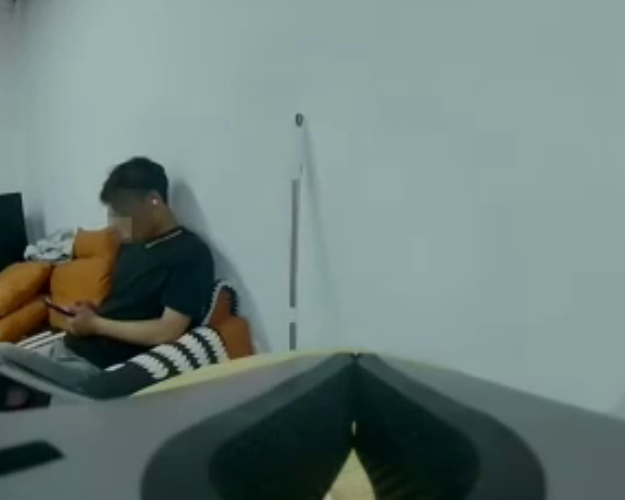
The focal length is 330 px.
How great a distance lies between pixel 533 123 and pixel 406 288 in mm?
475

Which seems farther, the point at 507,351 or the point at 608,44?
the point at 507,351

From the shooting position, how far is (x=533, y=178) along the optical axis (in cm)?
57.0

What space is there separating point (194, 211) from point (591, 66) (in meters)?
1.190

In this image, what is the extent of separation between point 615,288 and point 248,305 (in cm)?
101.5

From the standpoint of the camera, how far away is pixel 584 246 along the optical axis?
0.550 meters

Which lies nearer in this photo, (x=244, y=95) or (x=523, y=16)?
(x=523, y=16)

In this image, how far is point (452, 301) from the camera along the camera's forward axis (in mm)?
738

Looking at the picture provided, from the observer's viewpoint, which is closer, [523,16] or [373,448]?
[373,448]

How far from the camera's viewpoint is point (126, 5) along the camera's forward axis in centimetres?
112.7

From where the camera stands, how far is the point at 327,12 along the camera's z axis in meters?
0.699

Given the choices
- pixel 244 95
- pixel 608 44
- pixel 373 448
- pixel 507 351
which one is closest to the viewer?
pixel 373 448

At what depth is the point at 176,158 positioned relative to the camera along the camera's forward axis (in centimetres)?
112.2

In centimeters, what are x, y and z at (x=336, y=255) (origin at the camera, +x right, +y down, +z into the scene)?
(6.2, 1.5, 87.3)

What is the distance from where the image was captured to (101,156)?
142.8 centimetres

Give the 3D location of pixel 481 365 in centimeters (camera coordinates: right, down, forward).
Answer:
(40.3, 29.5, 74.2)

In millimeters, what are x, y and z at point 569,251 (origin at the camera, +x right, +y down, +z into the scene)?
(527, 18, 569)

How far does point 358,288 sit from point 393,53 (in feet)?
1.922

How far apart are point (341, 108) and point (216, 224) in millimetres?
571

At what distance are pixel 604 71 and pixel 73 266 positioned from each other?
196.1 cm

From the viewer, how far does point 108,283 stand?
4.233 ft

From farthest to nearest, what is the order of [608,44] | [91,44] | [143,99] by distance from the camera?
[91,44] → [143,99] → [608,44]

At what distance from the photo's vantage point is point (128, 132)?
49.66 inches
